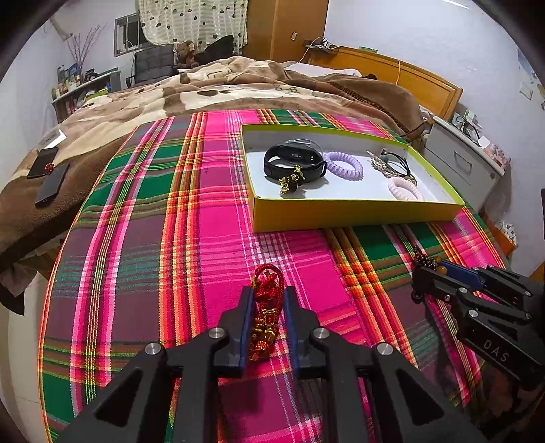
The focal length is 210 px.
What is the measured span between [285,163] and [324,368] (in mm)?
215

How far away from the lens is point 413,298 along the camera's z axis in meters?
0.135

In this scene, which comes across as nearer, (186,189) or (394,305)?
(394,305)

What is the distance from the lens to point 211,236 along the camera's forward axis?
6.12 inches

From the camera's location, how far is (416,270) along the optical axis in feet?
0.442

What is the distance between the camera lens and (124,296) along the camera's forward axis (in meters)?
0.115

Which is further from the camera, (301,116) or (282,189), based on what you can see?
(301,116)

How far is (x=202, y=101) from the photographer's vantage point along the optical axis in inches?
22.63

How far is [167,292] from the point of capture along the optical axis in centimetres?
12.3

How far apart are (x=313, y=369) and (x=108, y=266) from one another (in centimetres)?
15.6

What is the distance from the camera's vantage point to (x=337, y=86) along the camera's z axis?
817mm

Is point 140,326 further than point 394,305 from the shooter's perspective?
No

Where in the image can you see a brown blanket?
[237, 88]

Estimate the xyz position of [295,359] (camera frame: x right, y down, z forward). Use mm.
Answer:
(10, 45, 69)

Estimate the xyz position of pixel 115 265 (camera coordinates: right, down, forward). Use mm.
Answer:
(-118, 21, 128)

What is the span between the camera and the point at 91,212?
157 mm

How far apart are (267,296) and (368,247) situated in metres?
0.100

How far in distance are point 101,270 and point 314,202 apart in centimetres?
17.2
